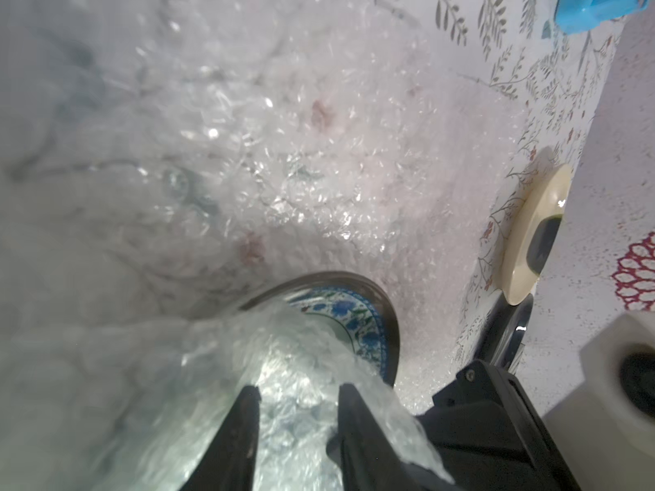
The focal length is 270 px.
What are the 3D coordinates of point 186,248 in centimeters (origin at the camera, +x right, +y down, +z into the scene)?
(-4.1, 0.1, 7.7)

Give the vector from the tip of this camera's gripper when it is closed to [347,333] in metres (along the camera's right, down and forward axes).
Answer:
(0.015, -0.010, 0.037)

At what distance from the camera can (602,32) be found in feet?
0.945

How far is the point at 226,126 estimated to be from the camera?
0.076 meters

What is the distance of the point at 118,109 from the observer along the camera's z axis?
2.34 inches

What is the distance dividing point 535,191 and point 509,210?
5.7cm

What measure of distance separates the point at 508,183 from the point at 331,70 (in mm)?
214

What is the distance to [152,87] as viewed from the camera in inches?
2.46

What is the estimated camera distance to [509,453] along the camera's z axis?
128mm

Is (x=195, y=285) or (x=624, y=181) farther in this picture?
(x=624, y=181)

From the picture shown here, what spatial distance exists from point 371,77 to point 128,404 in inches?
5.06

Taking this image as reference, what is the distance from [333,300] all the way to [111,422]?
3.21 inches

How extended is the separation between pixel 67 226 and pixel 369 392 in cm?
13.0

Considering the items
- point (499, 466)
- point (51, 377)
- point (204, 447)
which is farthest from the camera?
point (499, 466)

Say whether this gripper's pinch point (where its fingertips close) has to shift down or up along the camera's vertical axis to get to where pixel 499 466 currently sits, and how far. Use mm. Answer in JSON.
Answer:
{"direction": "down", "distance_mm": 40}

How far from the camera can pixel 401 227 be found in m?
0.147

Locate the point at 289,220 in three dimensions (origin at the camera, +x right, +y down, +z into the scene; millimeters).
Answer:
(-14, -9, 98)

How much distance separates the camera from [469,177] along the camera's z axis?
7.11 inches

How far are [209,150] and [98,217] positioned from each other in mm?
31

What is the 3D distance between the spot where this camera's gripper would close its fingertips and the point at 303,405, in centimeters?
2.7

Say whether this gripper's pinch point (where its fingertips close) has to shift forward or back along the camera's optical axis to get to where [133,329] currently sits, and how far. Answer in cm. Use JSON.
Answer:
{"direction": "back", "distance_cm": 2.5}

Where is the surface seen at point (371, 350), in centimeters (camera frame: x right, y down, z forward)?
(2.3, 5.3, 15.1)

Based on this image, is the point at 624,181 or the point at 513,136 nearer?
the point at 513,136

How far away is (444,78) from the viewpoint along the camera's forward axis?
0.135 metres

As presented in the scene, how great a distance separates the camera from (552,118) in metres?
0.271

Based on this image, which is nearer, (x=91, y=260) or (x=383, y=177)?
(x=91, y=260)

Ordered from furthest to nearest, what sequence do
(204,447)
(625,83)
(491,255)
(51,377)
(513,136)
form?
1. (625,83)
2. (491,255)
3. (513,136)
4. (204,447)
5. (51,377)
